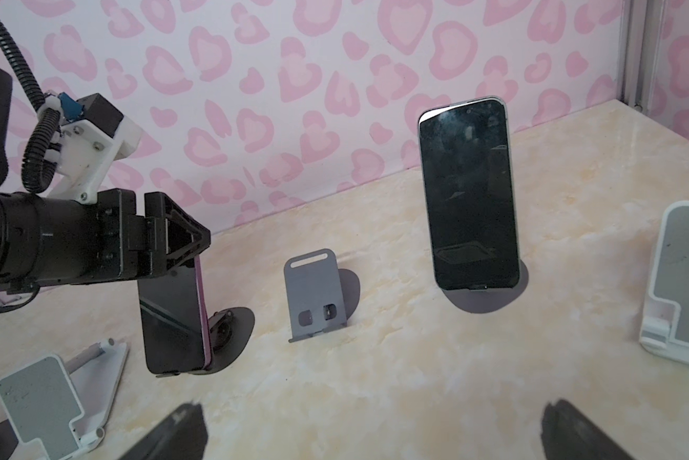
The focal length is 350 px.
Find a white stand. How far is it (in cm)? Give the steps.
Location: (56, 405)
Edges: (58, 356), (88, 451)
Apparent span = sqrt((88 - 58)**2 + (451 - 356)**2) = 100 px
Actual span ~ 9.2 cm
Depth = focal length * actual span / apparent span = 350 * 9.2 / 100 = 32.2 cm
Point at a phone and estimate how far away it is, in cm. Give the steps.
Location: (462, 131)
Edges: (460, 103), (480, 289)
Apparent span = sqrt((480 - 460)**2 + (289 - 103)**2) = 187 px
Actual span ~ 14.4 cm
Depth = focal length * actual span / apparent span = 350 * 14.4 / 187 = 27.0 cm
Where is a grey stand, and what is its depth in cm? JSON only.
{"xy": [476, 302], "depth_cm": 33.5}
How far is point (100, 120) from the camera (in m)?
0.290
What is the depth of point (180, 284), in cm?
35.1
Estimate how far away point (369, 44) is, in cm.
49.0
